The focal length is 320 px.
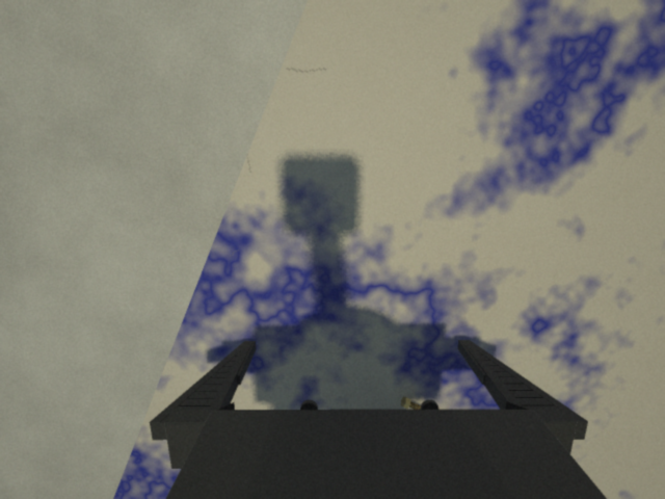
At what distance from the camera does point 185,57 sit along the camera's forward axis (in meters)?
0.12

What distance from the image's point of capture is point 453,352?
0.16m

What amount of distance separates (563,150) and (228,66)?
5.44 inches

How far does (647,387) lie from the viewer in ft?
0.53

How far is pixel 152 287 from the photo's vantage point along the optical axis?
14.7 centimetres

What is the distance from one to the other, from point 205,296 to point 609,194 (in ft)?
0.59

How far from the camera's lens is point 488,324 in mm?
152

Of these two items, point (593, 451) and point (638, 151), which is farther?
point (593, 451)

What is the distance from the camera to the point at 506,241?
14.2 cm

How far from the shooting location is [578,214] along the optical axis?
139 mm

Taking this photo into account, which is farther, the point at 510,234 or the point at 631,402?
the point at 631,402

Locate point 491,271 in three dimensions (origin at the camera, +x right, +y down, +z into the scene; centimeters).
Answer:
(7.2, 1.0, 14.5)

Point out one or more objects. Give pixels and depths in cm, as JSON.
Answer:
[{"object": "bolt", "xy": [409, 403], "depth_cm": 15.7}]

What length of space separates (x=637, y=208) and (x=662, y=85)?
0.158ft

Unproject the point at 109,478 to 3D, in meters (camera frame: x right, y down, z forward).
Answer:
(-0.120, 0.123, 0.174)

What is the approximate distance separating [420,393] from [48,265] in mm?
182

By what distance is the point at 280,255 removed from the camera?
14.2 centimetres
